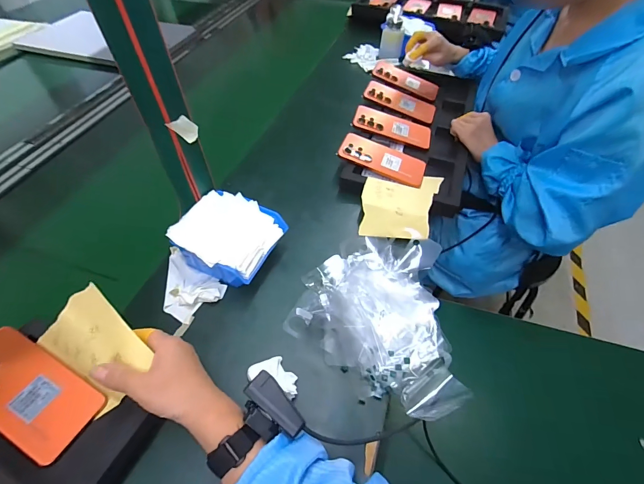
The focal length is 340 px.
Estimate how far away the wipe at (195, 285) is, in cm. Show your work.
Edge pixels: (168, 257), (222, 298)
Real size ≈ 10.3 cm
Size in the image = √((222 - 168)² + (298 - 257)²) = 68 px
Depth = focal length × real size / size in the image = 340 × 10.3 / 68 = 51.5 cm
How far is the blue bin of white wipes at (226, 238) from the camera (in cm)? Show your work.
Edge pixels: (187, 211), (262, 265)
Real size ≈ 14.5 cm
Size in the image = √((262 - 187)² + (265 - 211)²) = 92 px
Depth = focal length × real size / size in the image = 340 × 14.5 / 92 = 53.6 cm
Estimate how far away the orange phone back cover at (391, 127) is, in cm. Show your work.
Edge pixels: (354, 115), (430, 140)
Real size ≈ 17.6 cm
Size in the image = √((430 - 354)² + (140 - 115)²) = 80 px
Depth = focal length × real size / size in the image = 340 × 17.6 / 80 = 74.8 cm
